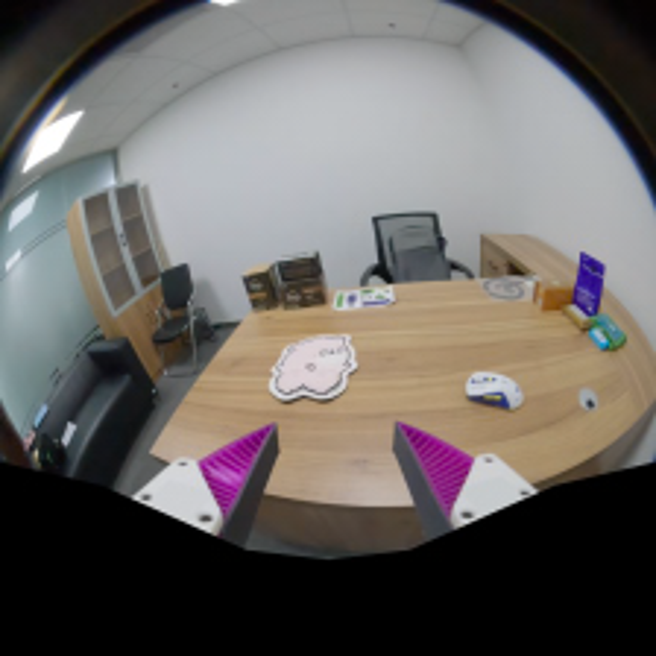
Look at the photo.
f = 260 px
Say the depth of the white mouse at pixel column 493, row 388. Use mm. Answer in JSON.
Answer:
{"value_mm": 374}
Depth to the wooden table at pixel column 382, row 411, please. Use mm. Answer in JSON.
Answer:
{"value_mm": 437}
At what distance from the camera does the black office chair at pixel column 414, row 250 appear in mm? Answer in JSON.
Answer:
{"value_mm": 1343}
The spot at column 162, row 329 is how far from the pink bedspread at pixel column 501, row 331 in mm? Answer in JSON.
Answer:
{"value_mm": null}
Estimate the distance between the camera and the spot at column 197, row 352. Use mm. Answer in JSON.
Answer:
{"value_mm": 2236}
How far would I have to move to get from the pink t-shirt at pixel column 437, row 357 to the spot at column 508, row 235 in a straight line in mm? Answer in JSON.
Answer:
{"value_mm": null}
